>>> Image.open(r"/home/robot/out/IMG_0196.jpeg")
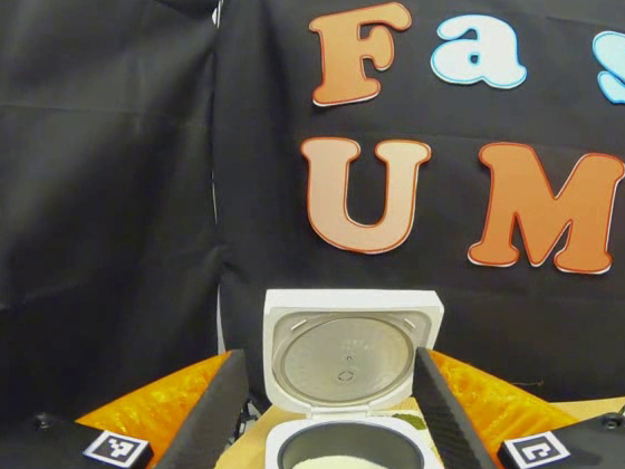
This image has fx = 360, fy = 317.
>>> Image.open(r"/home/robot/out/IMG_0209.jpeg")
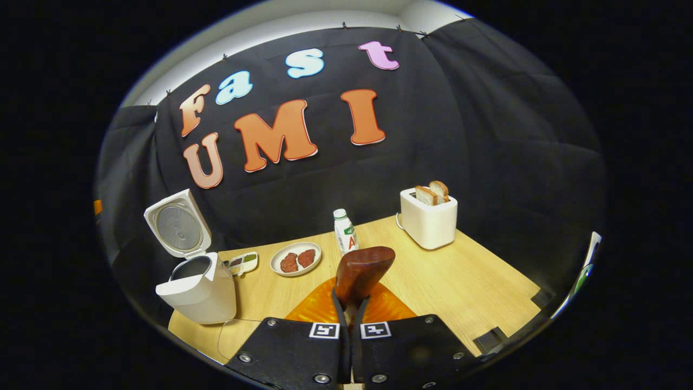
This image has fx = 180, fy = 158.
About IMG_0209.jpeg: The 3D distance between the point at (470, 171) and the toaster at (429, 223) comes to 58 cm.
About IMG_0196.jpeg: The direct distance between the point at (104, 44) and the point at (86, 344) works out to 78 cm.
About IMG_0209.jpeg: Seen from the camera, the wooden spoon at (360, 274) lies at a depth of 8 cm.
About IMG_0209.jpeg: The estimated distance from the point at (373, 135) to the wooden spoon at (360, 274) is 74 cm.
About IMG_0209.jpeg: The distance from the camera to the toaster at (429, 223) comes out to 43 cm.
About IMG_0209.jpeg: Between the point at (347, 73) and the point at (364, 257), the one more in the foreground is the point at (364, 257).
